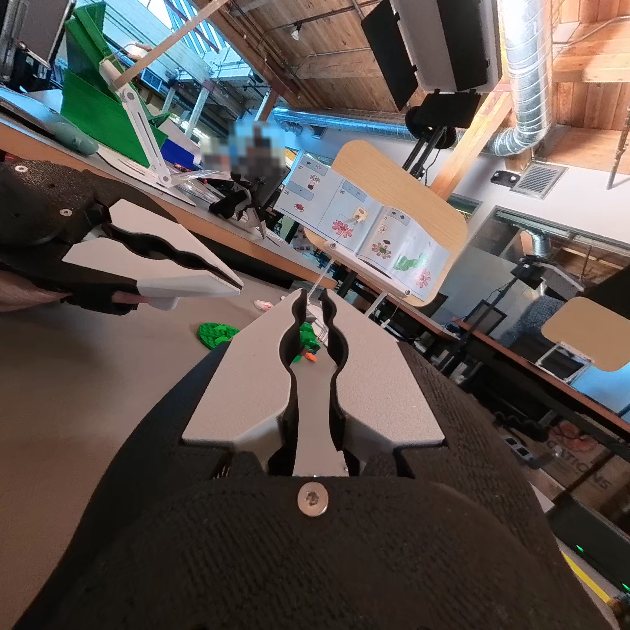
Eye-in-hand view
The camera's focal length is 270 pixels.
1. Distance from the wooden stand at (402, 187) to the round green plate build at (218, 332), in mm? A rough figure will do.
480 mm or so.
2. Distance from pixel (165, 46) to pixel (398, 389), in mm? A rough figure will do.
574 mm or so.
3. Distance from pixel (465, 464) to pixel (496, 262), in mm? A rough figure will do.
4315 mm or so.
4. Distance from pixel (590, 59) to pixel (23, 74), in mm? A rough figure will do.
3727 mm or so.
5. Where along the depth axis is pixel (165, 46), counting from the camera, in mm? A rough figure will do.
Approximately 389 mm.
